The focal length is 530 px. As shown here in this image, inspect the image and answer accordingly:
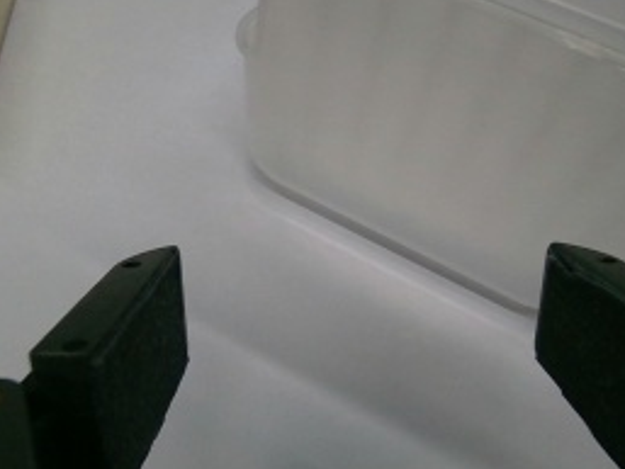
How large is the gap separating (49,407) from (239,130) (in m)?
0.160

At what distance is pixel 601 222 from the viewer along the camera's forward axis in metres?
0.133

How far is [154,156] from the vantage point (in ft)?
0.644

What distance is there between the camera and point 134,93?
21.7 centimetres

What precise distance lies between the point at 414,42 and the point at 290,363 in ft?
0.304

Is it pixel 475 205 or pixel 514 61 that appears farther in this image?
pixel 475 205

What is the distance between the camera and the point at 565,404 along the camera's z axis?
0.521ft

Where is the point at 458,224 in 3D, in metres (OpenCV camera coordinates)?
(0.043, -0.003, 0.156)

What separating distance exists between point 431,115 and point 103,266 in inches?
4.20

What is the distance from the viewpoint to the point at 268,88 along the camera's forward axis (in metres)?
0.155

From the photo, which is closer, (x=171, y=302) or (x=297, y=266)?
(x=171, y=302)

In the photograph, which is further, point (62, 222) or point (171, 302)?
point (62, 222)

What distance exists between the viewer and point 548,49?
10.7 centimetres

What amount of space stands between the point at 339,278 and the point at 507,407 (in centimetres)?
6.4

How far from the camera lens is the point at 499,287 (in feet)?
0.552

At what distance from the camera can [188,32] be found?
25.1cm

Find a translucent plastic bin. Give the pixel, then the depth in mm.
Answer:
(533, 120), 120 mm

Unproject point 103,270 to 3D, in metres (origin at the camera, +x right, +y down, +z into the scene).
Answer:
(-0.064, 0.011, 0.162)
